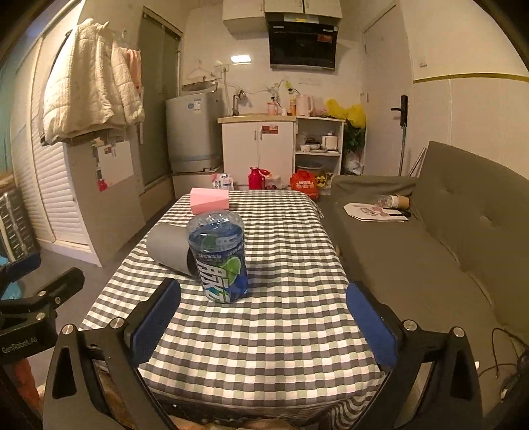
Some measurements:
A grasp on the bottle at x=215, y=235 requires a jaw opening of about 0.059 m.
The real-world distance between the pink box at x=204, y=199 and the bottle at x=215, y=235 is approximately 0.276 m.
